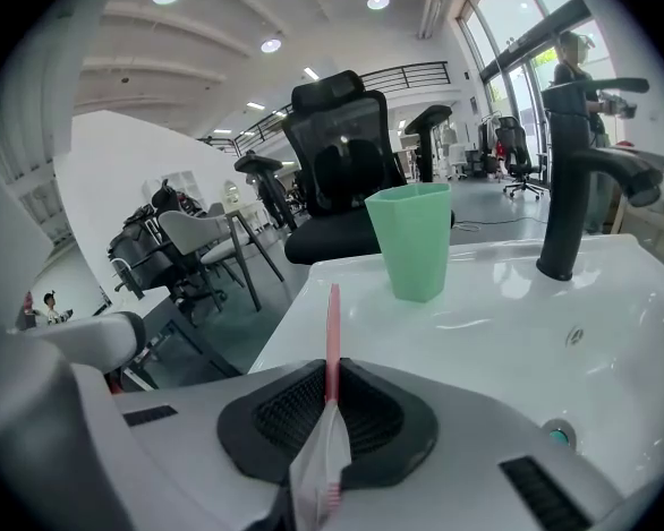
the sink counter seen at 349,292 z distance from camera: 17.9 cm
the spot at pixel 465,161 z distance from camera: 331.1 cm
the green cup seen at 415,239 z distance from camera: 11.1 cm
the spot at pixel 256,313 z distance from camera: 102.2 cm
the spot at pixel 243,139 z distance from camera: 457.8 cm
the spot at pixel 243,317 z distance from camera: 101.8 cm
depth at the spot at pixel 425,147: 47.9 cm
